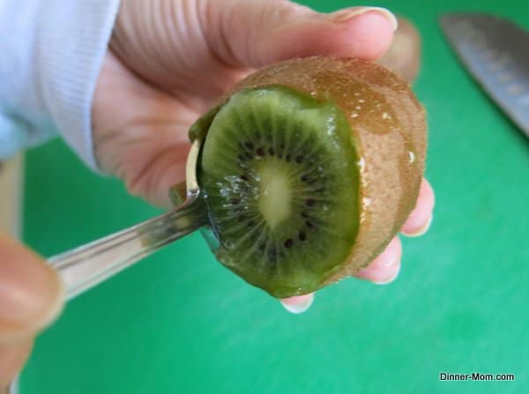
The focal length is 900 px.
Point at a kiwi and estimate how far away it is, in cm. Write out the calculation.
Position in the image: (309, 170)
Edges: (235, 272), (383, 68)
Apparent span = √((383 - 235)² + (272 - 68)²) = 252 px
Actual span ≈ 5.9 cm
Distance = focal length × actual span / apparent span = 900 × 5.9 / 252 = 21.1 cm
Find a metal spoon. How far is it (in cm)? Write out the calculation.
Position in the image: (132, 240)
Edges: (65, 284), (201, 194)
Apparent span = √((201 - 65)² + (284 - 194)²) = 163 px
Actual span ≈ 3.5 cm
Distance = focal length × actual span / apparent span = 900 × 3.5 / 163 = 19.3 cm
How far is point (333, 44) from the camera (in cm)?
23.5
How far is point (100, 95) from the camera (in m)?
0.283
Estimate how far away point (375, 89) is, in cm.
21.0
